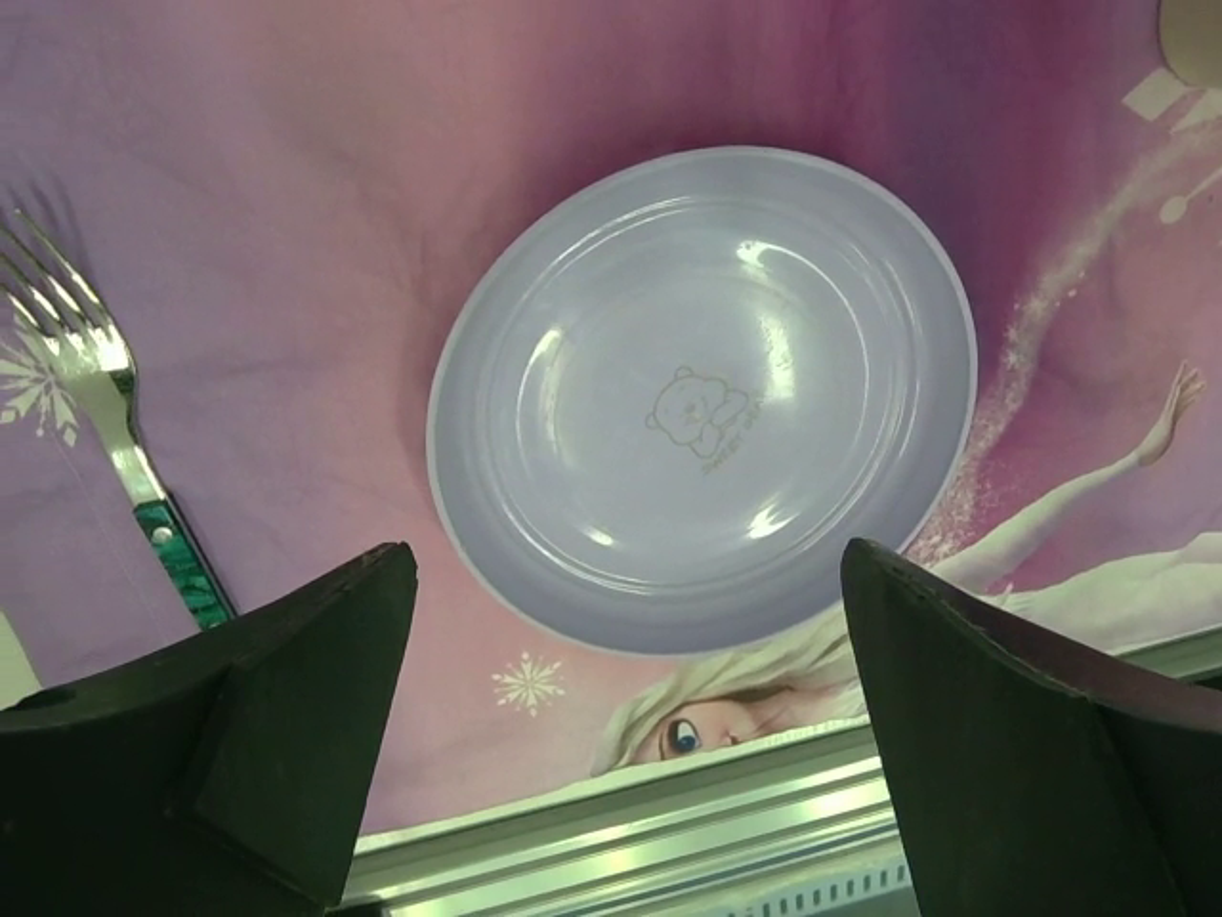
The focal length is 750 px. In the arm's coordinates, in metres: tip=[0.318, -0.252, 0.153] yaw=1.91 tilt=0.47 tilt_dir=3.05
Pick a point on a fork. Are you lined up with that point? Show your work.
Fork: at (115, 430)
Where the gripper would land: (554, 361)
Offset right in the picture ≈ -0.150 m
Offset up in the picture ≈ -0.015 m
Picture right, in the arm's axes = (cos(yaw), sin(yaw)) = (cos(1.91), sin(1.91)) = (-0.333, 0.943)
Picture up, in the arm's axes = (-sin(yaw), cos(yaw)) = (-0.943, -0.333)
Move = offset right × picture right + offset up × picture up = -0.150 × (-0.333, 0.943) + (-0.015) × (-0.943, -0.333) = (0.064, -0.136) m
Target = tip + move = (0.318, -0.252) + (0.064, -0.136) = (0.382, -0.388) m
Distance to move = √(0.064² + (-0.136)²) = 0.150 m
Lined up (within 0.02 m)? 0.150 ≥ 0.02, so no
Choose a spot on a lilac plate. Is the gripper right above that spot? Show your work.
Lilac plate: at (703, 396)
Where the gripper would land: (554, 361)
Offset right in the picture ≈ 0.055 m
Offset up in the picture ≈ -0.018 m
Picture right, in the arm's axes = (cos(yaw), sin(yaw)) = (cos(1.91), sin(1.91)) = (-0.333, 0.943)
Picture up, in the arm's axes = (-sin(yaw), cos(yaw)) = (-0.943, -0.333)
Move = offset right × picture right + offset up × picture up = 0.055 × (-0.333, 0.943) + (-0.018) × (-0.943, -0.333) = (-0.001, 0.058) m
Target = tip + move = (0.318, -0.252) + (-0.001, 0.058) = (0.317, -0.194) m
Distance to move = √((-0.001)² + 0.058²) = 0.058 m
Lined up (within 0.02 m)? 0.058 ≥ 0.02, so no
